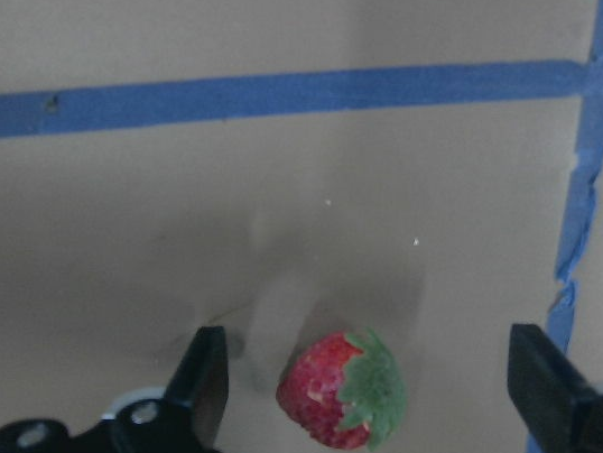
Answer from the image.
(1) Which is nearer to the camera, would you say: the point at (x=416, y=415) or the point at (x=66, y=445)?
Solution: point at (x=66, y=445)
(2) Which is nearer to the camera, would you say: the point at (x=461, y=306) or the point at (x=122, y=53)?
Solution: point at (x=122, y=53)
(3) Which is nearer to the camera, would you say: the point at (x=587, y=221) or the point at (x=144, y=186)?
Solution: point at (x=144, y=186)
(4) How far does the point at (x=280, y=295) lie from the point of view of this shot? Measure in centimeters. Round it.
Solution: 15
(5) How far are the point at (x=416, y=415) and the point at (x=66, y=445) from each other? Measure in centimeters. Round it.
Solution: 11
